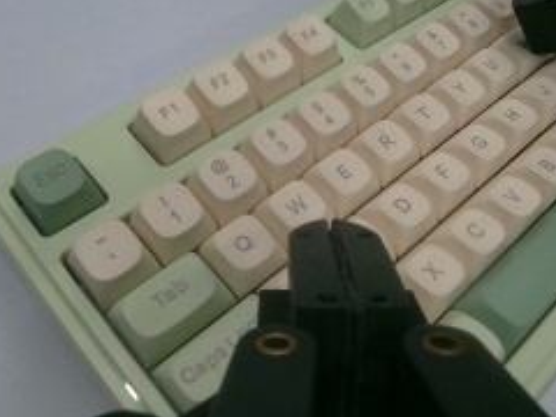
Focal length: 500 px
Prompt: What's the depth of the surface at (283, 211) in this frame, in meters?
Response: 0.138 m or so.

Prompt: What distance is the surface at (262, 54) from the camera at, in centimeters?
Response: 16.4 cm.

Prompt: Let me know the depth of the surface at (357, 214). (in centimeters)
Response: 14.3 cm, roughly.

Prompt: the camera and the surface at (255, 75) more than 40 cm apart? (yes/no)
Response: no

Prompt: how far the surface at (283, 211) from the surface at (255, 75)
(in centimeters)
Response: About 5.0 cm.

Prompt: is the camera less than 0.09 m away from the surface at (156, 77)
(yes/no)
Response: no

